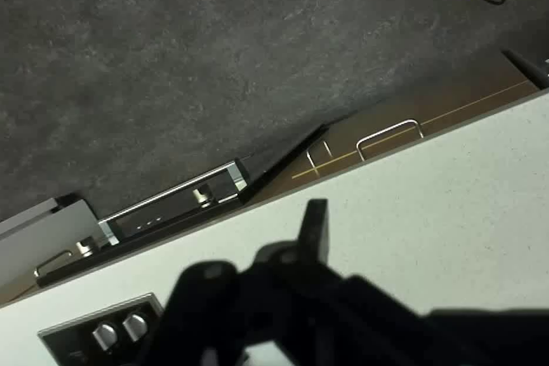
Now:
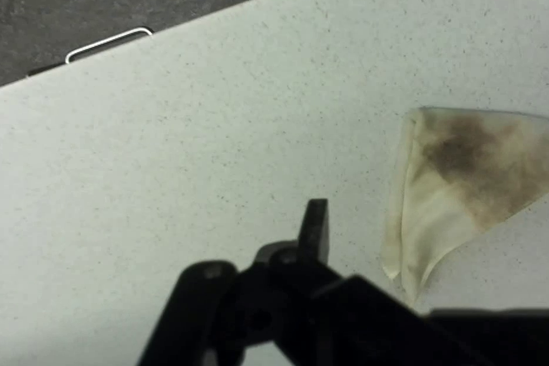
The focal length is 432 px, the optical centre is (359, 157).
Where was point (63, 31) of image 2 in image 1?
[281, 102]
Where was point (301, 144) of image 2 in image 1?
out of view
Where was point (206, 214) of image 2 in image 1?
[474, 260]
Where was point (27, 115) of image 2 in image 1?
[356, 192]
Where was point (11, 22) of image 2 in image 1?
[245, 99]
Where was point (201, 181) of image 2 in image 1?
[471, 235]
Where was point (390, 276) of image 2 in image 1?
out of view
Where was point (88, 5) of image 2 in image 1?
[299, 80]
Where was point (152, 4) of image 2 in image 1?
[348, 74]
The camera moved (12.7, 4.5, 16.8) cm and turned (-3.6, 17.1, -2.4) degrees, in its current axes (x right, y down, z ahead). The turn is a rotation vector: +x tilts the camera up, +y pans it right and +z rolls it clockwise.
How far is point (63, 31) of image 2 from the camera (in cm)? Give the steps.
Same point in image 1: (281, 102)
Lens distortion: small
Without the rotation = (281, 102) rotated by (3.6, -17.1, 2.4) degrees = (137, 60)
Disparity in x = 137 - 63 = 74 px
Pixels from centre = 137 - 359 = -222 px
Depth = (focal length * move right - pixels from centre * move ahead) / disparity = (432 * 12.7 - (-222) * 16.8) / 74 = (5486.4 - (-3729.6)) / 74 = 9216 / 74 = 124.5 cm
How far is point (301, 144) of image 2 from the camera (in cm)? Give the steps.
Same point in image 1: out of view, so can't triangulate
Depth ~ 42.1 cm
